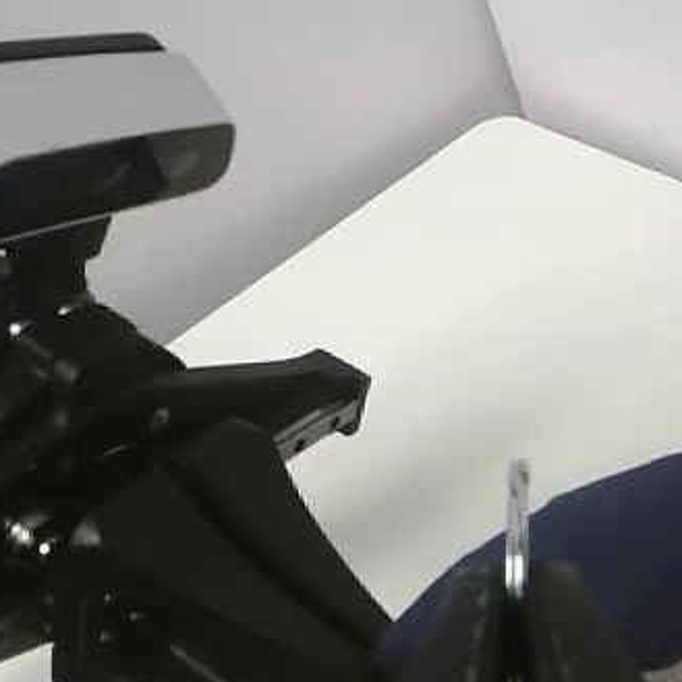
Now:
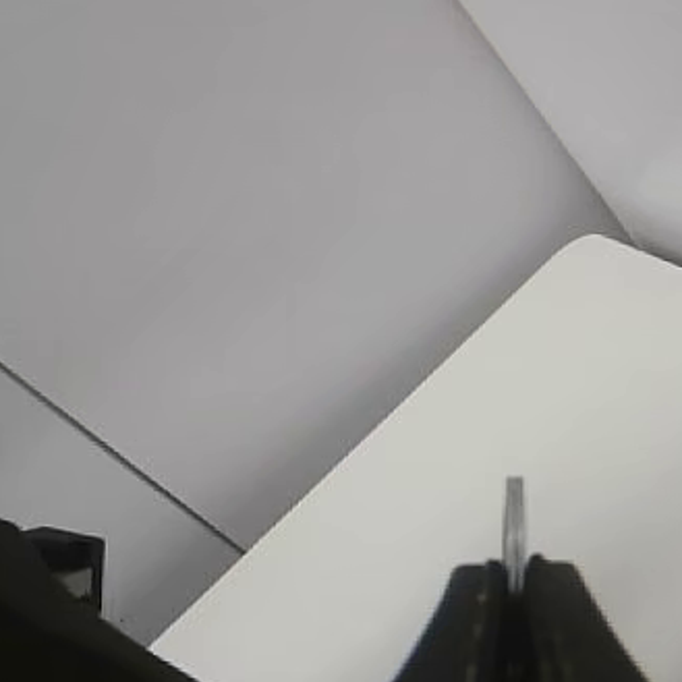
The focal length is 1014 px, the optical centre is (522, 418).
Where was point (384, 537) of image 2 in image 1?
[329, 351]
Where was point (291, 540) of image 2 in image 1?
[203, 350]
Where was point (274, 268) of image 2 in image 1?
[225, 82]
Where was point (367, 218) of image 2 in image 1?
[320, 55]
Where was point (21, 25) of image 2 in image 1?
out of view
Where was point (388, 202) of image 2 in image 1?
[342, 43]
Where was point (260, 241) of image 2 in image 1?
[218, 52]
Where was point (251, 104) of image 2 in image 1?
out of view
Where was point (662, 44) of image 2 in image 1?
out of view
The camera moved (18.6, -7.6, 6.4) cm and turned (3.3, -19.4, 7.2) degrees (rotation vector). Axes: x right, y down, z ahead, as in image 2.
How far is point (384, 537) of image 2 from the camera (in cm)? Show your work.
Match in image 1: (329, 351)
Lens distortion: small
Corrected for the turn = (329, 351) rotated by (-3.3, 19.4, -7.2) degrees = (672, 413)
Shift in x = 672 − 384 = 288 px
Pixels from centre = 672 − 522 = 150 px
Depth = (focal length × move right − pixels from centre × move ahead) ÷ shift = (1014 × 18.6 − 150 × 6.4) ÷ 288 = (18860.4 − 960) ÷ 288 = 17900.4 ÷ 288 = 62.2 cm
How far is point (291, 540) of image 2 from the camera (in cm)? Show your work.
Match in image 1: (203, 350)
Lens distortion: small
Corrected for the turn = (203, 350) rotated by (-3.3, 19.4, -7.2) degrees = (554, 428)
Shift in x = 554 − 291 = 263 px
Pixels from centre = 554 − 522 = 32 px
Depth = (focal length × move right − pixels from centre × move ahead) ÷ shift = (1014 × 18.6 − 32 × 6.4) ÷ 263 = (18860.4 − 204.8) ÷ 263 = 18655.6 ÷ 263 = 70.9 cm
